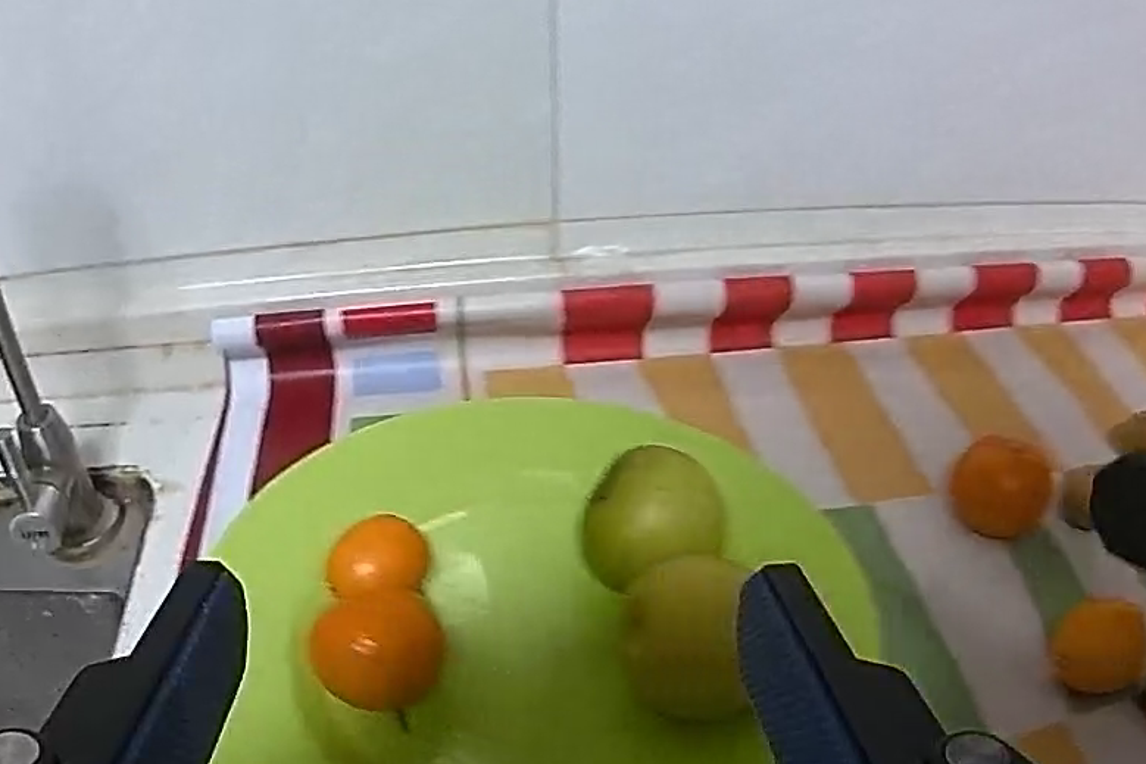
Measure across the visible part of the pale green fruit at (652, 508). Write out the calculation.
Actual size ≈ 4.6 cm
Opposite edges: (581, 538), (714, 483)
Size in pixels = √((714 − 581)² + (538 − 483)²) = 144 px
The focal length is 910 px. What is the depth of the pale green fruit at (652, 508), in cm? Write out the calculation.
Depth = focal length × actual size ÷ size in pixels = 910 × 4.6 ÷ 144 = 29.1 cm
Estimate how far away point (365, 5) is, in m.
0.341
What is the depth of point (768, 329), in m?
0.417
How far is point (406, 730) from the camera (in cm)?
25.1
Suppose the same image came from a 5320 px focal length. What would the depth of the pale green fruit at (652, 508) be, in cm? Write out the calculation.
Depth = focal length × actual size ÷ size in pixels = 5320 × 4.6 ÷ 144 = 169.9 cm
